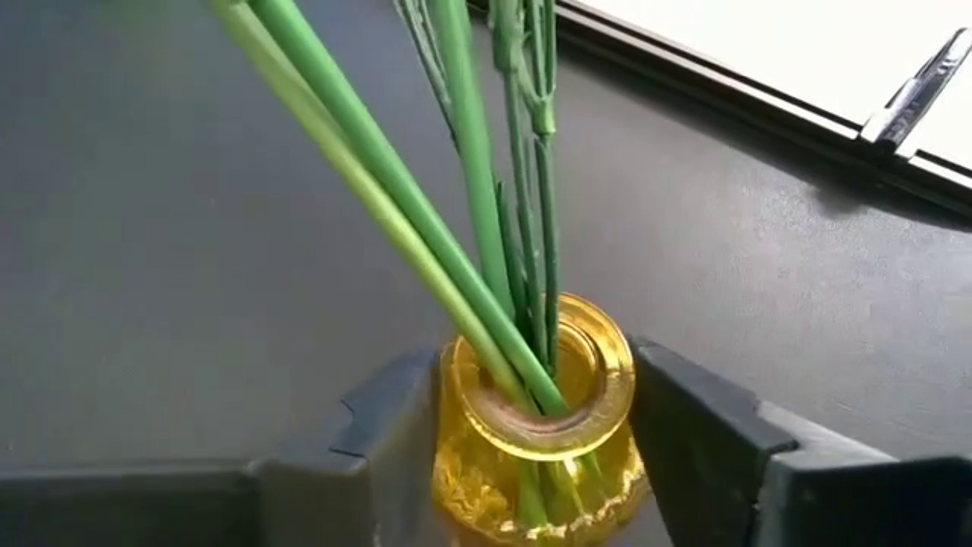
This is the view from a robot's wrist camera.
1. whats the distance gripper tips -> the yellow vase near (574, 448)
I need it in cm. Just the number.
2.2
